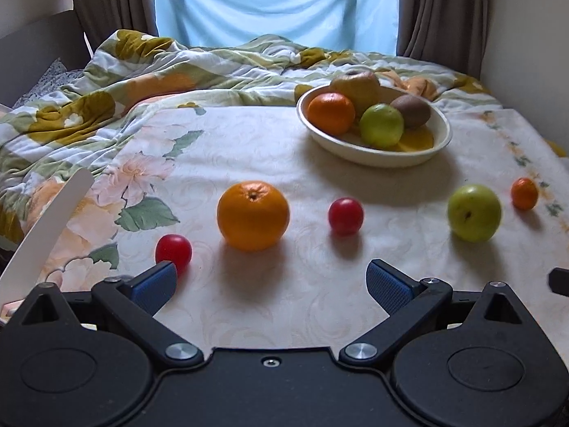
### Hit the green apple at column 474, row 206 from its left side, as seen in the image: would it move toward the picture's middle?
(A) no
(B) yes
(A) no

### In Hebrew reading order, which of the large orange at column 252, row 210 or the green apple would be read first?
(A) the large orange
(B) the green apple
(B) the green apple

